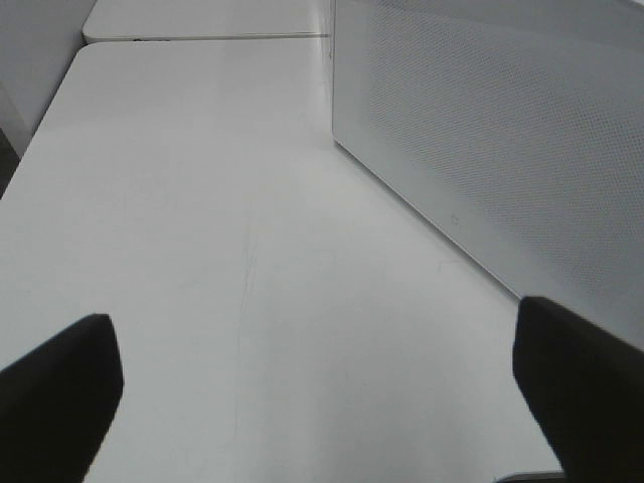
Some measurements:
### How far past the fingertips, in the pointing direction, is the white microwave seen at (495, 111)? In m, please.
0.232 metres

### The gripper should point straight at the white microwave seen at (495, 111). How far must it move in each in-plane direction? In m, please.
right 0.120 metres, up 0.022 metres

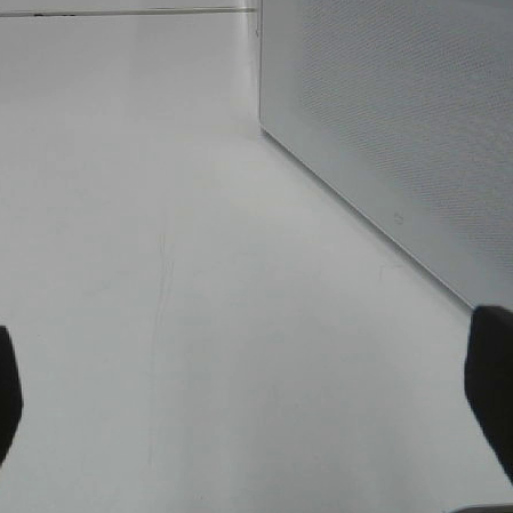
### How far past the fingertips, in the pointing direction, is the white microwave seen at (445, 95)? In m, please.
0.232 metres

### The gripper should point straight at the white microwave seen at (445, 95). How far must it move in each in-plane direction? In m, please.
right 0.120 metres, up 0.022 metres

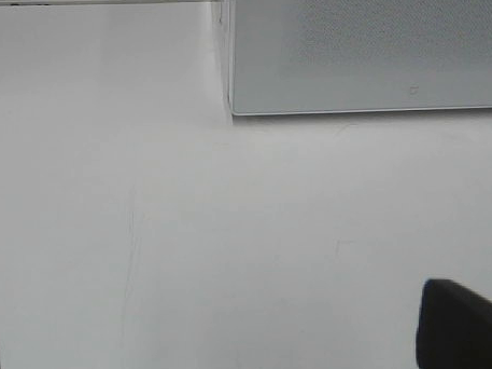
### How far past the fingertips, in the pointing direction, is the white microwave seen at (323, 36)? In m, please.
0.366 metres

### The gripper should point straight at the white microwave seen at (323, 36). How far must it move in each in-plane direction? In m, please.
right 0.101 metres, up 0.039 metres

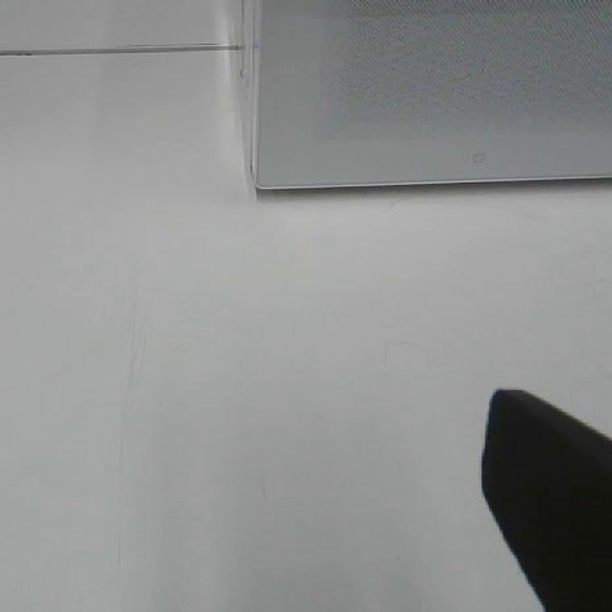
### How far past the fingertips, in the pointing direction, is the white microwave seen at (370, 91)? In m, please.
0.385 metres

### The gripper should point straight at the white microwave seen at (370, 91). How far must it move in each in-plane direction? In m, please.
right 0.107 metres, up 0.038 metres

